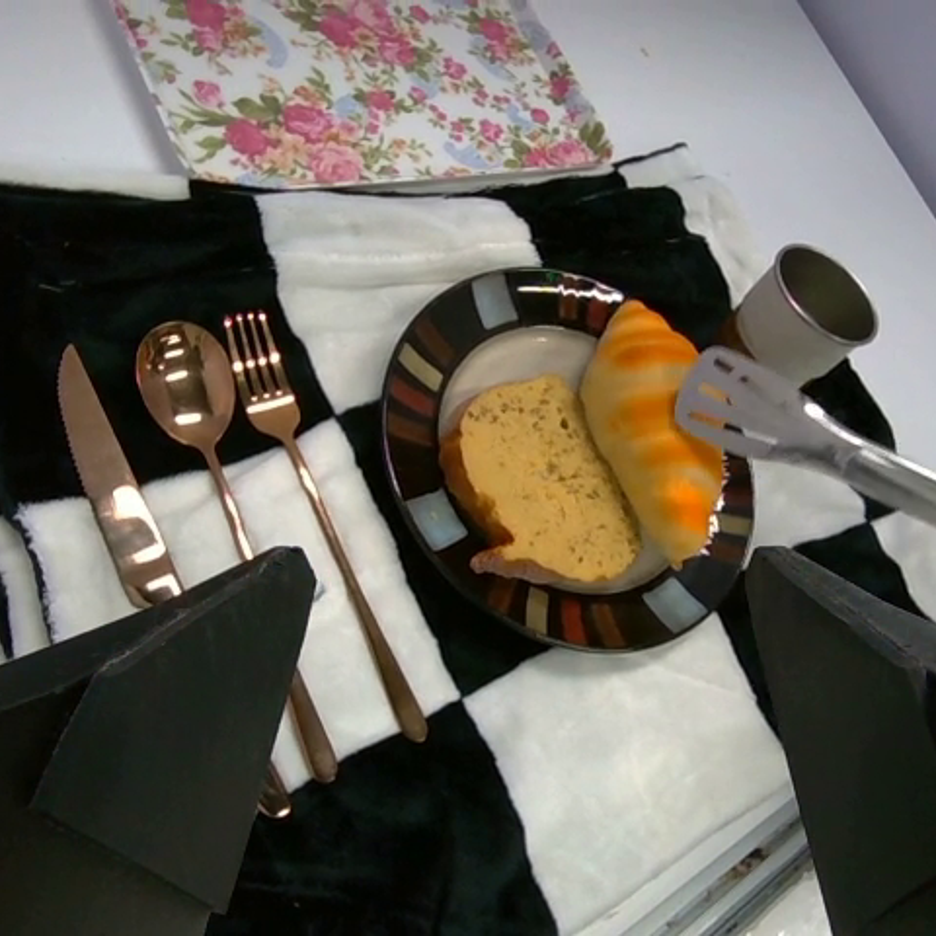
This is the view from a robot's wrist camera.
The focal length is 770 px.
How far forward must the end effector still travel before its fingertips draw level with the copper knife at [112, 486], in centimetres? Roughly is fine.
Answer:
~11 centimetres
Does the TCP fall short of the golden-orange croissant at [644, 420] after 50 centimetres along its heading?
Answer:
no
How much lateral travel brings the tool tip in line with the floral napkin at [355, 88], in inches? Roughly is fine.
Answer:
left: 5 inches
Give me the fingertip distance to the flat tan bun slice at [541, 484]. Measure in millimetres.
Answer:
~225 millimetres
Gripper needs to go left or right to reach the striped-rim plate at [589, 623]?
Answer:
right
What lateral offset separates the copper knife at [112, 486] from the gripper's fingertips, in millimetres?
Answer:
left: 175 millimetres
